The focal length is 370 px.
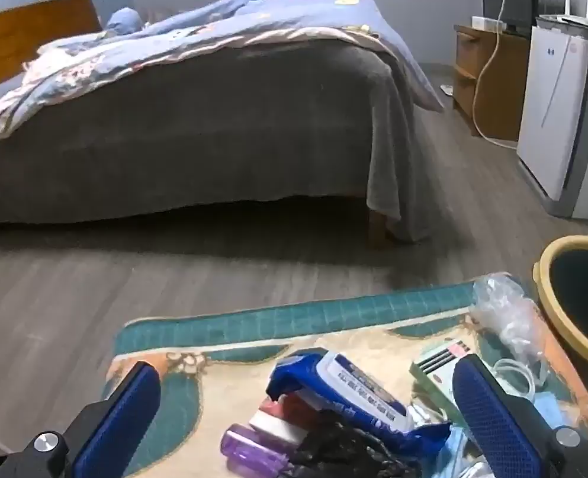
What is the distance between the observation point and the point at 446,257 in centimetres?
81.8

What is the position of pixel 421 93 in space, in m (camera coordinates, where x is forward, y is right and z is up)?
(0.713, 0.272, 0.318)

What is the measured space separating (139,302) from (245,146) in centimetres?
42.8

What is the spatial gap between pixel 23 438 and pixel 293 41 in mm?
964

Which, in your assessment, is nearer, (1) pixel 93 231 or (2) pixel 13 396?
(2) pixel 13 396

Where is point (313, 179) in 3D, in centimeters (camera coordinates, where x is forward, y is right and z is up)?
(78.3, 4.2, 12.8)

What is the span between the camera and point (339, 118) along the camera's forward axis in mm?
698

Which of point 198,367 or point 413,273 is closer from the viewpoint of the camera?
point 198,367

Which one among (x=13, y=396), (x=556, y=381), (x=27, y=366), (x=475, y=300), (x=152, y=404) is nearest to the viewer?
(x=152, y=404)

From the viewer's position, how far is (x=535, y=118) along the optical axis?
3.258 feet

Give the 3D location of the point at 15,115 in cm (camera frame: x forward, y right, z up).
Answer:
(84.3, -86.7, 39.9)

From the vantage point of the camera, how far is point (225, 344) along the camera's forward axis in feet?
1.241

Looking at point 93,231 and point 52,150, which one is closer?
point 52,150

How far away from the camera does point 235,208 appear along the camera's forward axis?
107.1 centimetres

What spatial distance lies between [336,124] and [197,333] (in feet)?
1.637

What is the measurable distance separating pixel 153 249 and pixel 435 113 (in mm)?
1542

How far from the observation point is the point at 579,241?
0.421m

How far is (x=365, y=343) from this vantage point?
0.369 meters

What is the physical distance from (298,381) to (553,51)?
1.169m

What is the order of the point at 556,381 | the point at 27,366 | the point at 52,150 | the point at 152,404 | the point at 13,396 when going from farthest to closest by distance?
the point at 52,150 → the point at 27,366 → the point at 13,396 → the point at 556,381 → the point at 152,404

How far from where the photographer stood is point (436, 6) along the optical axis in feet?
7.895

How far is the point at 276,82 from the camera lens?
2.304ft

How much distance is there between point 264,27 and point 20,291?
3.179 feet
